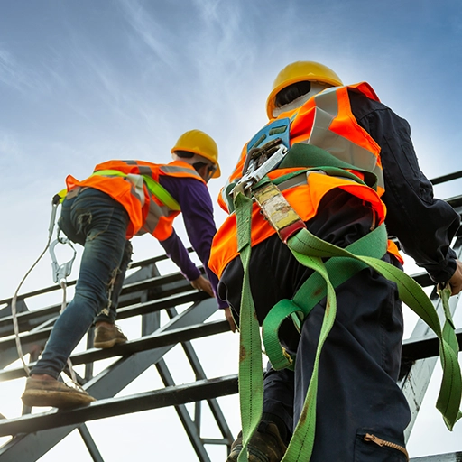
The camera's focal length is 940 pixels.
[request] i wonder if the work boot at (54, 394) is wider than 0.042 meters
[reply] yes
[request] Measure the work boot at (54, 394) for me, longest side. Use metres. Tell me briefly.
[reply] The estimate for the length of the work boot at (54, 394) is 0.25 meters.
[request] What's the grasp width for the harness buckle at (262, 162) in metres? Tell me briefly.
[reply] The harness buckle at (262, 162) is roughly 0.08 meters across.
